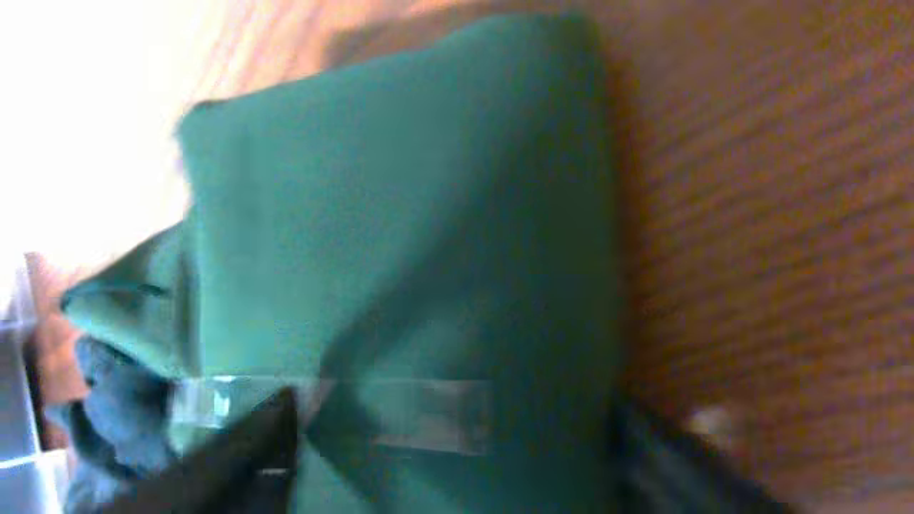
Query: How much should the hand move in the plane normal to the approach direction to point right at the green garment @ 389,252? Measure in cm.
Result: left: 1 cm and up: 4 cm
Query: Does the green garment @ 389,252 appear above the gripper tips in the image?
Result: yes
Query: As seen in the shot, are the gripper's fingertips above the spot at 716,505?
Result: yes
